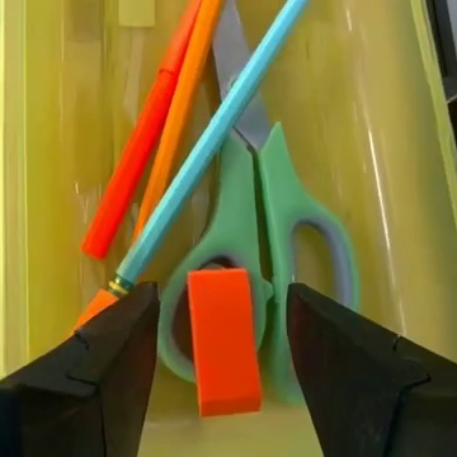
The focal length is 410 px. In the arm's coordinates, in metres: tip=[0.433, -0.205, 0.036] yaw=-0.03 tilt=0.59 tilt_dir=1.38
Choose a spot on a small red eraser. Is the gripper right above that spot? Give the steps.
Small red eraser: at (225, 342)
Spot straight below the gripper: (229, 303)
Error right in the image ≈ -0.001 m
Error up in the image ≈ -0.010 m
Image right, in the arm's axes = (cos(yaw), sin(yaw)) = (cos(-0.03), sin(-0.03)) = (1.000, -0.030)
Image up, in the arm's axes = (-sin(yaw), cos(yaw)) = (0.030, 1.000)
Move = error right × image right + error up × image up = -0.001 × (1.000, -0.030) + (-0.010) × (0.030, 1.000) = (-0.001, -0.010) m
Target = tip + move = (0.433, -0.205) + (-0.001, -0.010) = (0.432, -0.215) m
Length of the move = √((-0.001)² + (-0.010)²) = 0.010 m
Lined up (within 0.02 m)? 0.010 < 0.02, so yes
